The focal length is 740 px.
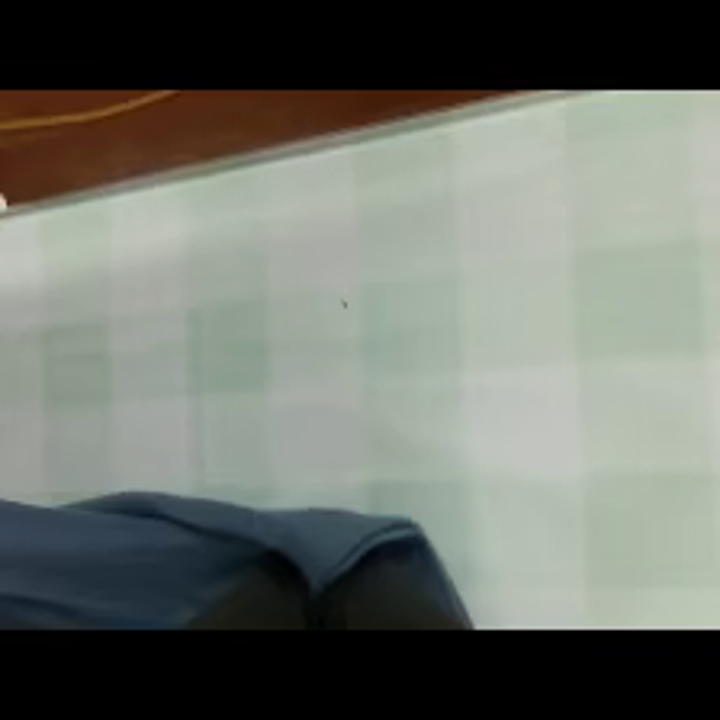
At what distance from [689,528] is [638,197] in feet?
0.39

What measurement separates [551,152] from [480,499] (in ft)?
0.44

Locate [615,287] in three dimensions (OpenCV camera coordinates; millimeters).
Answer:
(110, -41, 269)

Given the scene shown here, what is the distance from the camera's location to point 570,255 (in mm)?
275

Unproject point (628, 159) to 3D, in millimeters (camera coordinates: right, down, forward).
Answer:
(115, -88, 269)

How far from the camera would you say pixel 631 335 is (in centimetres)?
26.6

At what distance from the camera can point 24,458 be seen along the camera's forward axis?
0.37 m

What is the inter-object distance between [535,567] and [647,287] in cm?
11.0

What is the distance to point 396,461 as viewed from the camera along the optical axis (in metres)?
0.30

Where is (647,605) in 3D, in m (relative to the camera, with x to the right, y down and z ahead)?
(0.118, 0.073, 0.261)

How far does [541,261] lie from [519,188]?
3.0 centimetres

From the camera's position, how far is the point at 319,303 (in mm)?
313

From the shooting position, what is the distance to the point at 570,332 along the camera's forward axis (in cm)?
27.4

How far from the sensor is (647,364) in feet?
0.87

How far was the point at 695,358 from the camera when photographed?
10.17 inches

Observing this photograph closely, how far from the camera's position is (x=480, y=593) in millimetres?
283
